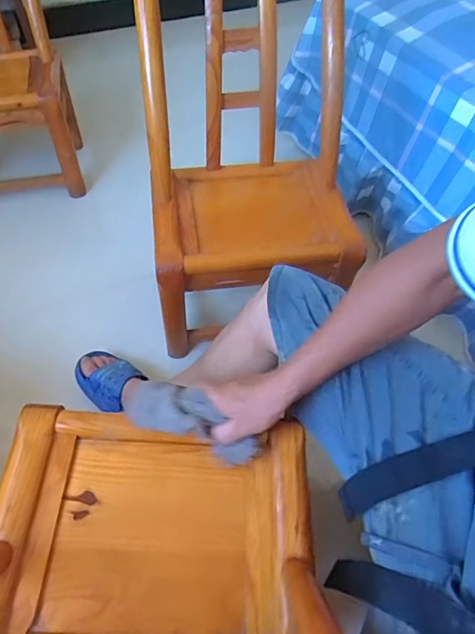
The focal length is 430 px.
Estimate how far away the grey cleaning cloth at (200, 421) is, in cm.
56.5
